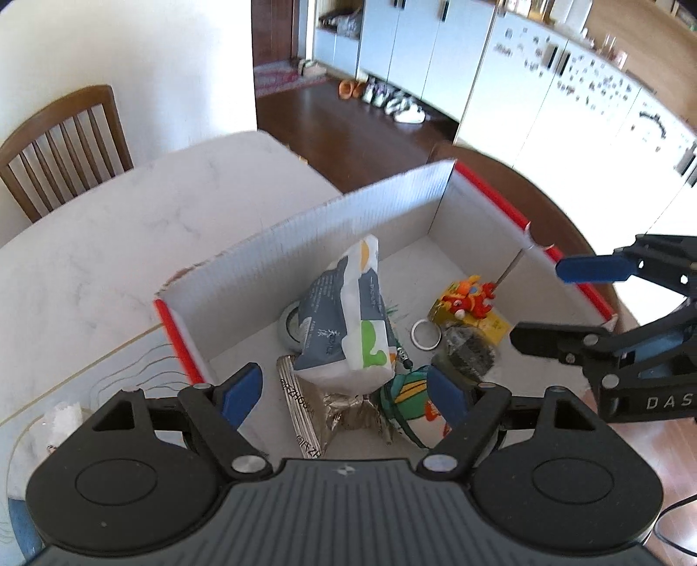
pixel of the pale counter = [109, 244]
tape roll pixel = [291, 324]
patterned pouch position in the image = [344, 322]
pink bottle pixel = Pink bottle not visible.
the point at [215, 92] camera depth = 968 millimeters.
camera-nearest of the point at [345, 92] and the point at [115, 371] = The point at [115, 371].
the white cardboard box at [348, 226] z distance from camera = 259 millimeters.
